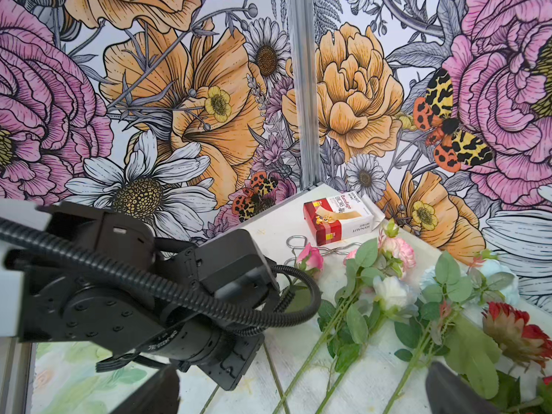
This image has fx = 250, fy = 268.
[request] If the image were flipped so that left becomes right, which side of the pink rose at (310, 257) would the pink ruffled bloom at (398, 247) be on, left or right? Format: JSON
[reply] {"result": "left"}
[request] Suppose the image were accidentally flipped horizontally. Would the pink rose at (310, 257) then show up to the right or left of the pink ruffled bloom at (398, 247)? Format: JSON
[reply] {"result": "right"}
